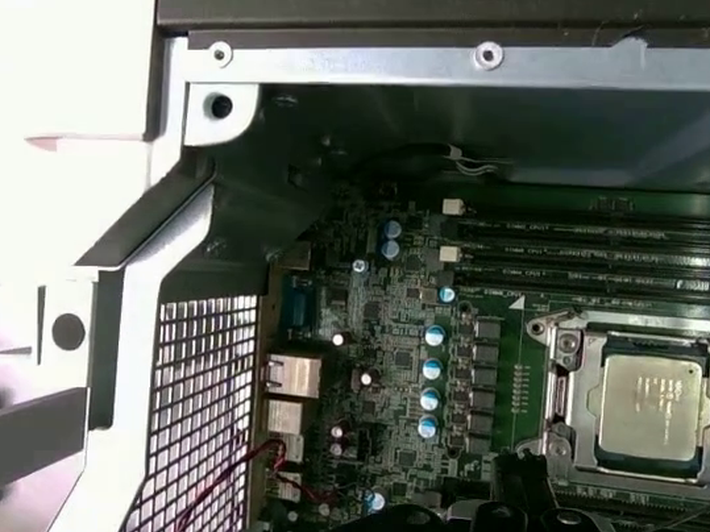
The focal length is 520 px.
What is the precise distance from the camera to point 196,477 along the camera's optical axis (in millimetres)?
170

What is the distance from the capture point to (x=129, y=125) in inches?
3.97

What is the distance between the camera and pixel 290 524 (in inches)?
9.26

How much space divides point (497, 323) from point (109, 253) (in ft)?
0.52

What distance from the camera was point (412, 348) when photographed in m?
0.23

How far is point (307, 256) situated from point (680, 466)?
177mm

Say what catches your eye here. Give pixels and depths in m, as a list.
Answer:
- cover (578, 400): 0.214 m
- cpu (655, 400): 0.207 m

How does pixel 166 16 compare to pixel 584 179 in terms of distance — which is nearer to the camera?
pixel 166 16

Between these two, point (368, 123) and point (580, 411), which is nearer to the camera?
point (368, 123)

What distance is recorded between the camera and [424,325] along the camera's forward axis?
23.4cm

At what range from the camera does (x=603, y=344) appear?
213 mm

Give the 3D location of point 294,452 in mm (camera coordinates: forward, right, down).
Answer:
(229, -27, 82)

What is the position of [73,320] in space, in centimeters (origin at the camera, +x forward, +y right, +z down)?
(12.0, -6.4, 1.3)

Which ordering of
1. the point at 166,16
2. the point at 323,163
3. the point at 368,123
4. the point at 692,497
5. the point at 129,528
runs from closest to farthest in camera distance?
the point at 166,16, the point at 129,528, the point at 368,123, the point at 323,163, the point at 692,497

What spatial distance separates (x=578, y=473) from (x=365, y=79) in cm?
19.8

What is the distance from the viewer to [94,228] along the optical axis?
0.348 feet

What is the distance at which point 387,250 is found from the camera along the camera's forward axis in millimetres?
229

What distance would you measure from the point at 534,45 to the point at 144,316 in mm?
96
